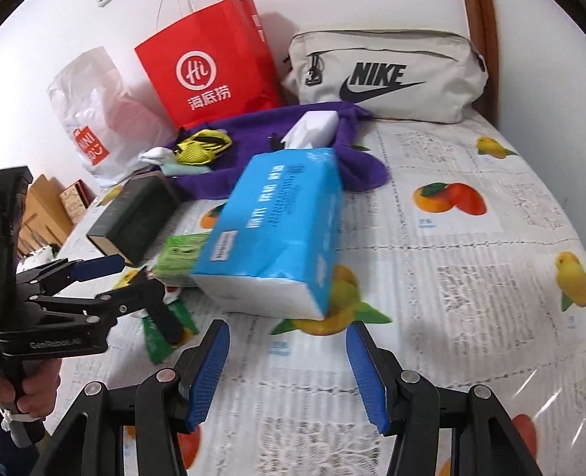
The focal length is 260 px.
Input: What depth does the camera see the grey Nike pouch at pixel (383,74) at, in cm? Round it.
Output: about 34 cm
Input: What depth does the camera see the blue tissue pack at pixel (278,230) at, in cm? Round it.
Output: about 17 cm
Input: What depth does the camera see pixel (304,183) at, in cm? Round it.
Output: about 20 cm
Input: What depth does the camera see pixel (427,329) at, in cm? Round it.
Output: about 16 cm
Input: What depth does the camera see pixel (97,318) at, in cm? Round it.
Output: about 11 cm
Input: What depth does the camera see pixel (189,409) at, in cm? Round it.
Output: about 6 cm
